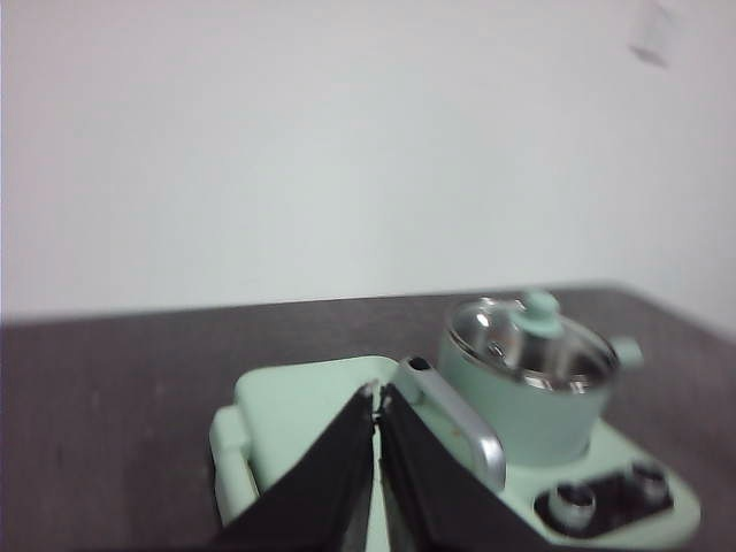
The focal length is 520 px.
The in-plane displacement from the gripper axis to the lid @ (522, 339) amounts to 132 mm right and 149 mm down.
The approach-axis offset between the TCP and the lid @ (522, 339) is 321 mm.
